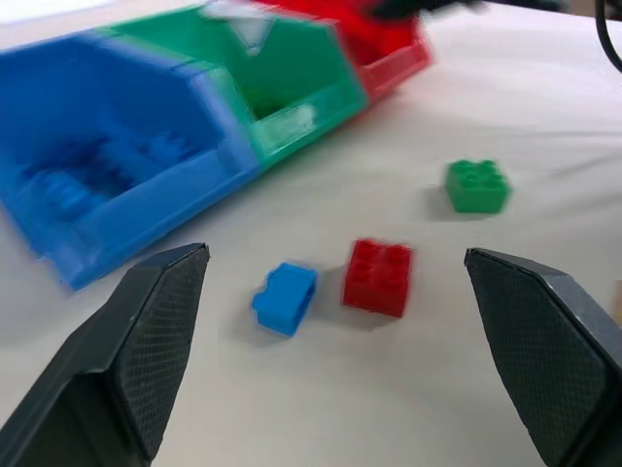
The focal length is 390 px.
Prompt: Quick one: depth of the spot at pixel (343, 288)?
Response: It's 19.2 centimetres away.

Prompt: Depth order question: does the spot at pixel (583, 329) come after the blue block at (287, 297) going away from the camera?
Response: no

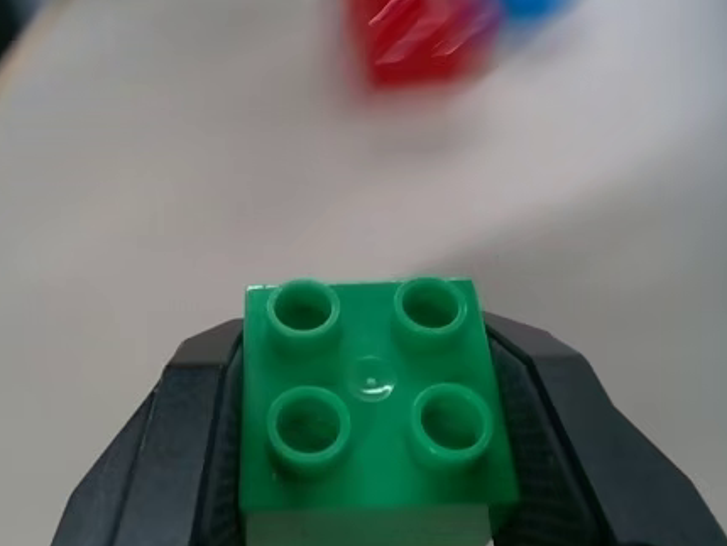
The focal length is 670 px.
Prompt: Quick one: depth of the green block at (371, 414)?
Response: It's 7.7 centimetres away.

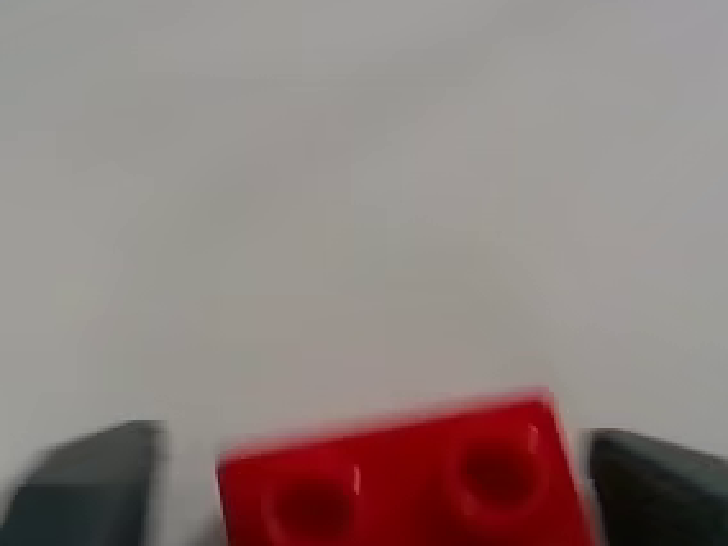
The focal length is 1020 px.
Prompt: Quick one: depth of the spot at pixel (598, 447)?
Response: It's 10.3 centimetres away.

